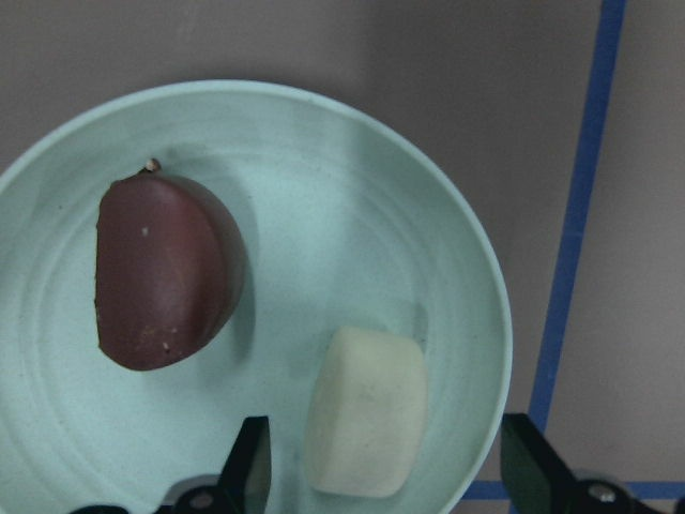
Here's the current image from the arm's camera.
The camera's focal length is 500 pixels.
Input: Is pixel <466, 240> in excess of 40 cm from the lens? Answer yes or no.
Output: No
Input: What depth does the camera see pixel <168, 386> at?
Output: 19.5 cm
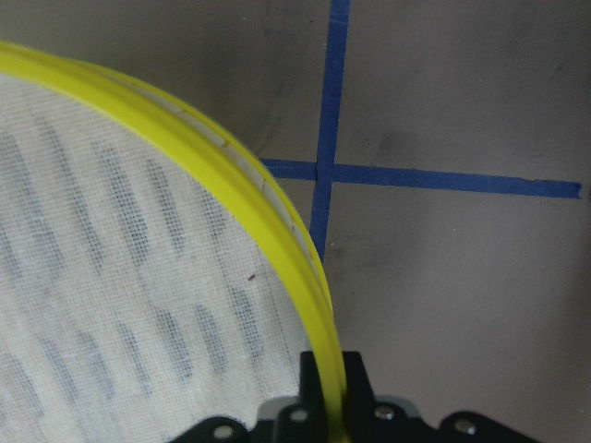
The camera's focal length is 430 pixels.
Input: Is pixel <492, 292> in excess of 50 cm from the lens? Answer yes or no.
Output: No
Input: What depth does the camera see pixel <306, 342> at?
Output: 15.6 cm
